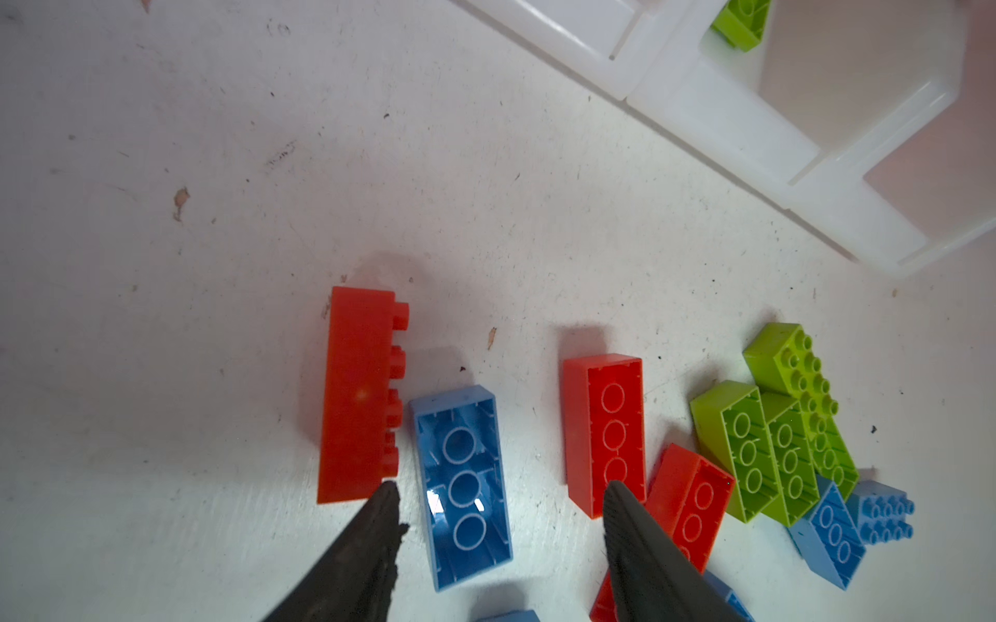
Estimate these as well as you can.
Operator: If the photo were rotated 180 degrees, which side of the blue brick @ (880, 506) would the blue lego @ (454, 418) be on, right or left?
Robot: right
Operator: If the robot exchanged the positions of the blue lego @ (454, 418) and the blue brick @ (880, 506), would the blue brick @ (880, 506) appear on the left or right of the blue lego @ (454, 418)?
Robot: left
